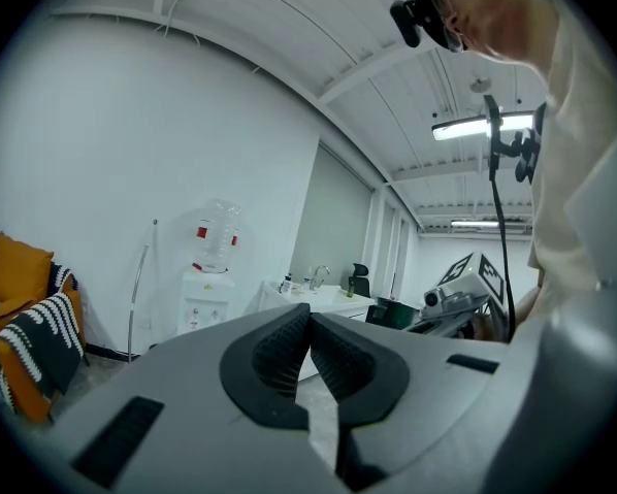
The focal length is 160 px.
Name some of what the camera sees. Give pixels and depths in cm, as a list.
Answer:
- dispenser (203, 298): 73.9 cm

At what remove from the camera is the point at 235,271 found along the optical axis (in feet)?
3.740

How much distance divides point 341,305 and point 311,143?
1.665 m

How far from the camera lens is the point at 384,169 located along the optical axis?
2.268 m

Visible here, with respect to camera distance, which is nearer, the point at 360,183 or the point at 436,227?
the point at 360,183

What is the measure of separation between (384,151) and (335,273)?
207.3 centimetres

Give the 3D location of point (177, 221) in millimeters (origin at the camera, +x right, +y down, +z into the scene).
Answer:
(-868, -161, 847)

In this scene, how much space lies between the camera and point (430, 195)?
2.904 m

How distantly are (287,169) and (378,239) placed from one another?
2.038 meters

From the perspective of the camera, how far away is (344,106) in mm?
1450

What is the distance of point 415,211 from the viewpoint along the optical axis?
367.8 cm

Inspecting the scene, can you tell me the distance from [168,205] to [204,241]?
408 millimetres

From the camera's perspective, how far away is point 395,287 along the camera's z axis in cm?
381.3

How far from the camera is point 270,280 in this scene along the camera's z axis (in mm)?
1345

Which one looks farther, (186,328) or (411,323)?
(411,323)

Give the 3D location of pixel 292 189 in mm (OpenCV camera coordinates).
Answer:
(-154, -554, 1422)

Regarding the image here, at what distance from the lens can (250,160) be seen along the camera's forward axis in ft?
3.703
